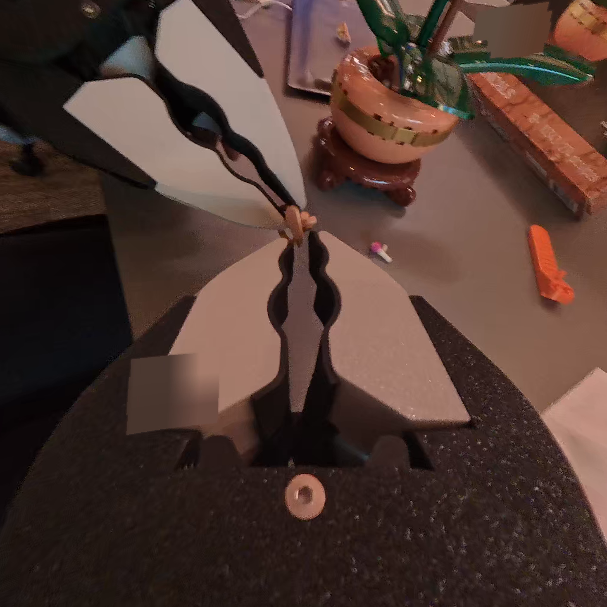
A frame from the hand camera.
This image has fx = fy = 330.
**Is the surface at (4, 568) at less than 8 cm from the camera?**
yes

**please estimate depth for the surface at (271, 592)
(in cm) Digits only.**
4.5

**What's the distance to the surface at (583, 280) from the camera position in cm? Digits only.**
25.0

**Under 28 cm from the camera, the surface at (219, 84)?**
yes

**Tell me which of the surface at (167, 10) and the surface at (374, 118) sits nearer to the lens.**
surface at (167, 10)

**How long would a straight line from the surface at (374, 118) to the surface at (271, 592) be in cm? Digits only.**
19.4

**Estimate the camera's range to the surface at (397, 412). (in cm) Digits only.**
6.7

